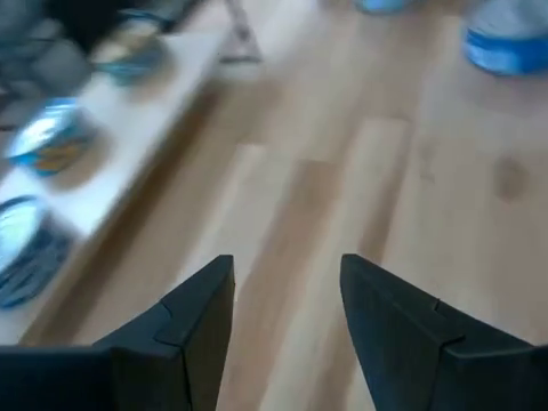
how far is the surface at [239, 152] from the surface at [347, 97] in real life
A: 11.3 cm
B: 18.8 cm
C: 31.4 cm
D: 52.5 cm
A

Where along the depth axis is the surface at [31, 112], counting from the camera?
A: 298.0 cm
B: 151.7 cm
A

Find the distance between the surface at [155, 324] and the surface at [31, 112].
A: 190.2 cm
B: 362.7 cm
B

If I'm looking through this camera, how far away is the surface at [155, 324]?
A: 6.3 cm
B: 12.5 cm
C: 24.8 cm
A

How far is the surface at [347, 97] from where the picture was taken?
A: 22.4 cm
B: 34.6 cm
B

